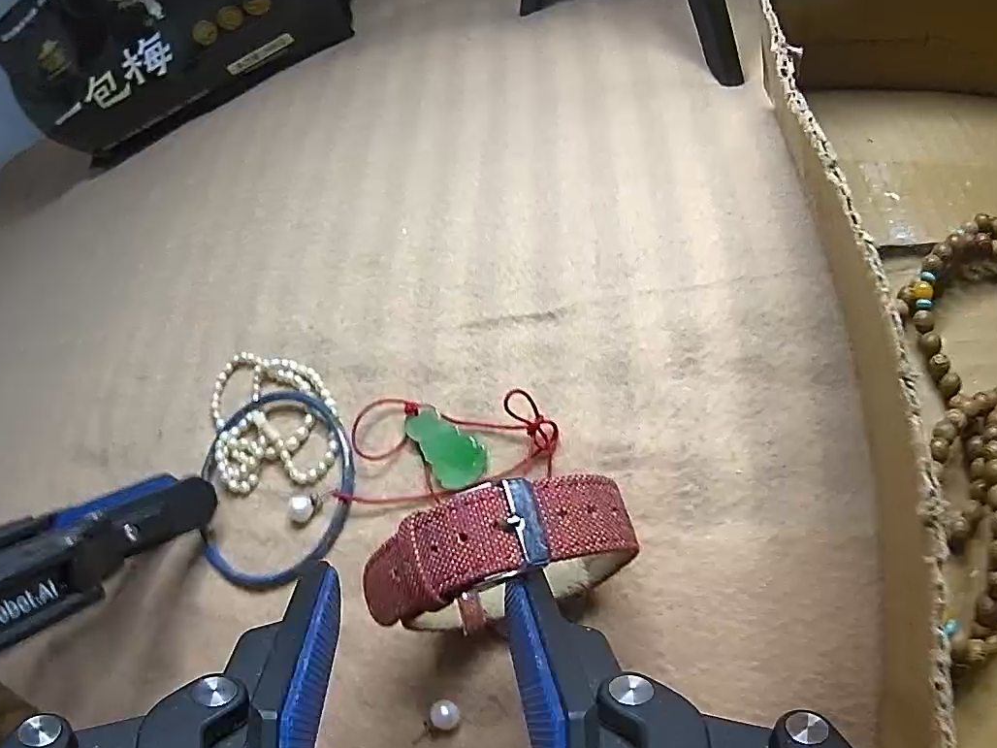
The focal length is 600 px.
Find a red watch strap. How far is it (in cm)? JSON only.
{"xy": [494, 541], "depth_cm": 11.6}
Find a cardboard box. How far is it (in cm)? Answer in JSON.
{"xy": [862, 265], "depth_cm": 9.4}
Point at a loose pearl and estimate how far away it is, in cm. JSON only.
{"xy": [442, 716], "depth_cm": 15.3}
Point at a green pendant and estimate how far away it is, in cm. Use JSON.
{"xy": [450, 444], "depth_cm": 18.5}
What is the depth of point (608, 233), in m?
0.189
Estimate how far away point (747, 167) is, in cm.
17.5
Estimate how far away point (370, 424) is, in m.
0.203
